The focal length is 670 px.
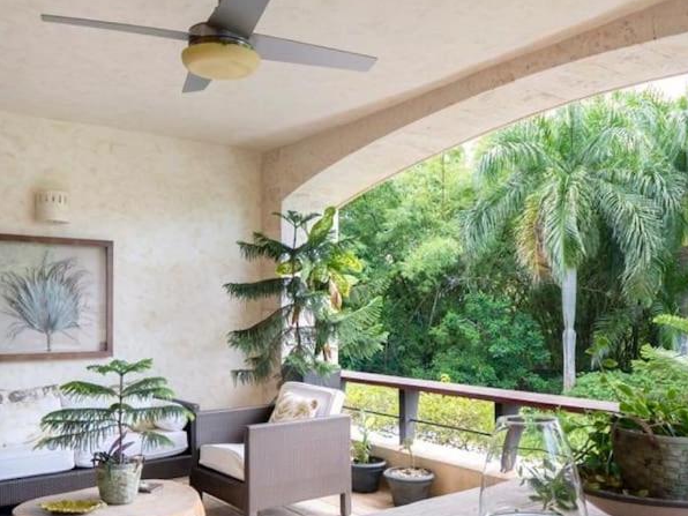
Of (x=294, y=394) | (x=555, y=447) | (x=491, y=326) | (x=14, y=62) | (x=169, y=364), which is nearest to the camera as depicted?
(x=555, y=447)

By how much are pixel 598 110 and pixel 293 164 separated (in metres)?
10.4

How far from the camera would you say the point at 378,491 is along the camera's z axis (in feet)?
15.2

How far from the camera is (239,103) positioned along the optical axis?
180 inches

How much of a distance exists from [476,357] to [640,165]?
5.07 meters

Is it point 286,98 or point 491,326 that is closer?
point 286,98

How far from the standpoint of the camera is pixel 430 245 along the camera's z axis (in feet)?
48.9

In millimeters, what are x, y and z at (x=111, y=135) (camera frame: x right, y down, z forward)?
(-1795, -935, 5150)

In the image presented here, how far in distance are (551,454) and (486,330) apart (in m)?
14.3

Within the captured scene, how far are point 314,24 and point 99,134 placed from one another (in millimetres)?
2438

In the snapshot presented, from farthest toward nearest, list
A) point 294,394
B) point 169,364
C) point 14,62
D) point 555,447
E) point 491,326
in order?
point 491,326, point 169,364, point 294,394, point 14,62, point 555,447

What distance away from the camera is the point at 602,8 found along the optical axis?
3.25 metres

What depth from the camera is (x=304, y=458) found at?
3.84 m

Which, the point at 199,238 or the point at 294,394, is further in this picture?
the point at 199,238

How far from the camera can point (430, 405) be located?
29.6 feet

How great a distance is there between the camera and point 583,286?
46.7 feet

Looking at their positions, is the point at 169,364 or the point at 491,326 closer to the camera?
the point at 169,364

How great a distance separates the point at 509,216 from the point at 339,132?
29.4ft

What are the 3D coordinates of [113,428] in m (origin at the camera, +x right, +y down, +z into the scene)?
(-1.43, 1.06, 4.02)

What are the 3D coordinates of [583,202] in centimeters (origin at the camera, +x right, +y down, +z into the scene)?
(437, -99, 1258)

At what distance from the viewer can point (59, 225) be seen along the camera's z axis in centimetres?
487

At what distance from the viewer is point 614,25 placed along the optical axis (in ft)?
11.2

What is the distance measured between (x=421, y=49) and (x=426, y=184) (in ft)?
40.0
